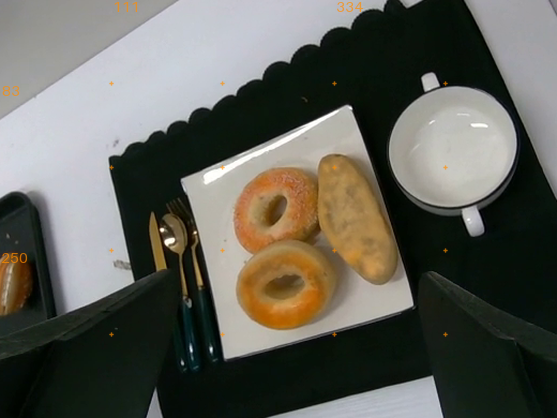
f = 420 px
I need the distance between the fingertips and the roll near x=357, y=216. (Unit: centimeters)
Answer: 23.2 cm
